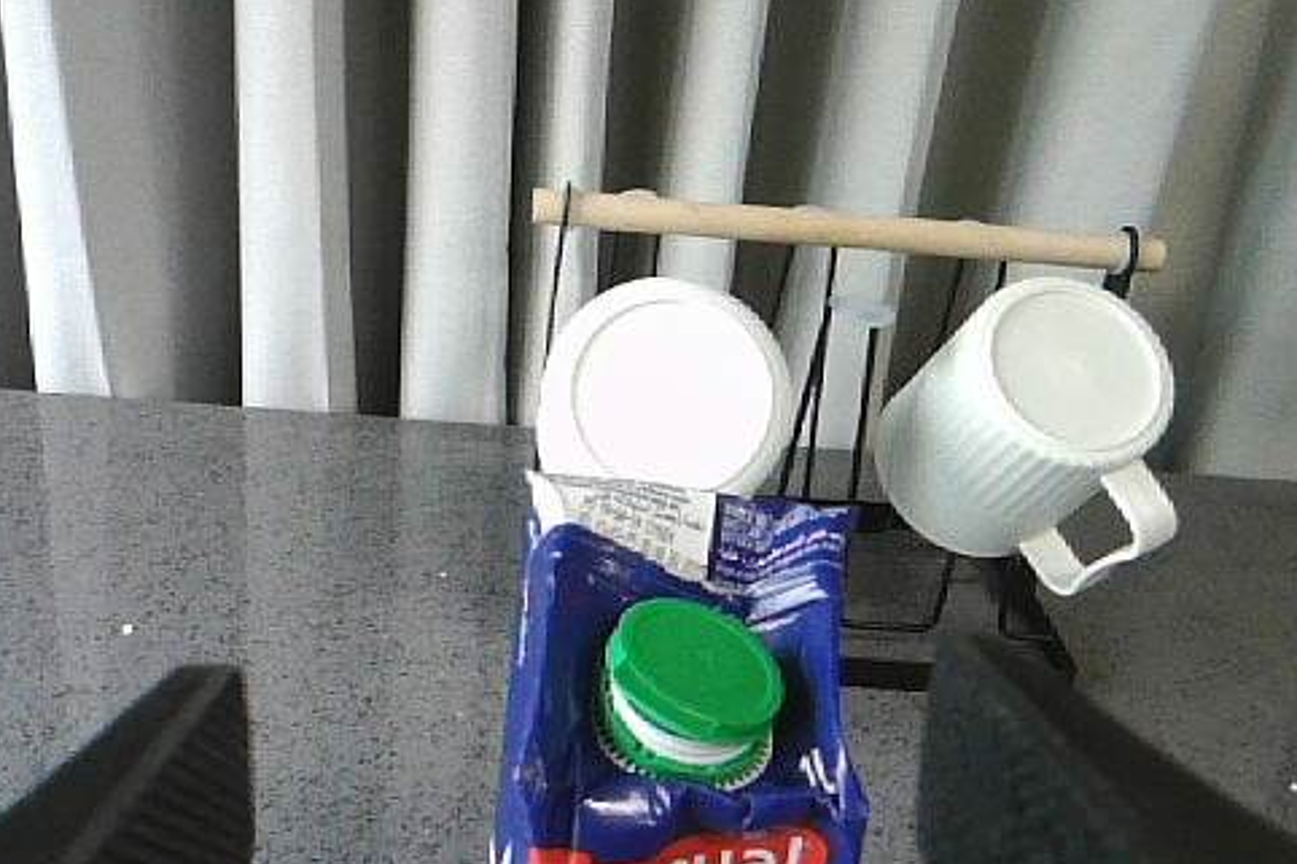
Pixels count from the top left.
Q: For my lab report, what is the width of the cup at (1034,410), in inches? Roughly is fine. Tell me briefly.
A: The estimated width of the cup at (1034,410) is 4 inches.
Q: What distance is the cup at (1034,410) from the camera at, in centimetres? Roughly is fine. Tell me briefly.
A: Measured from the camera, the cup at (1034,410) is 45 centimetres away.
